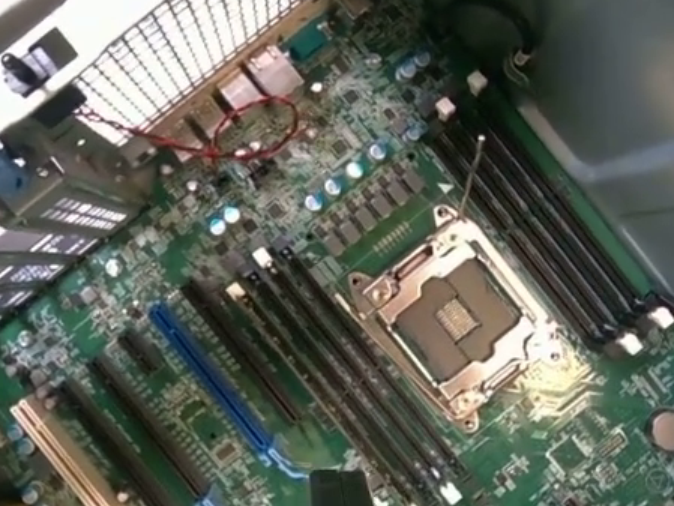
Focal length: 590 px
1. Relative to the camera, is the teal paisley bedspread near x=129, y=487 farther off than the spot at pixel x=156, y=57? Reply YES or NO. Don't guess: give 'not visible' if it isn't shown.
not visible
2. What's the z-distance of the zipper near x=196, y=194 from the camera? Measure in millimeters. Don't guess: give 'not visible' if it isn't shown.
not visible
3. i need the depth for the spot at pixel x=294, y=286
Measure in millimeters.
Around 299 millimetres.
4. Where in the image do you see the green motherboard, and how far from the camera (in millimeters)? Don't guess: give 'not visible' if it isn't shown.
x=306, y=198, 294 millimetres
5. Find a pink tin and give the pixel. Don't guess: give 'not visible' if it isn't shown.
not visible
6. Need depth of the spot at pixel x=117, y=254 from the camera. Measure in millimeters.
Around 295 millimetres.
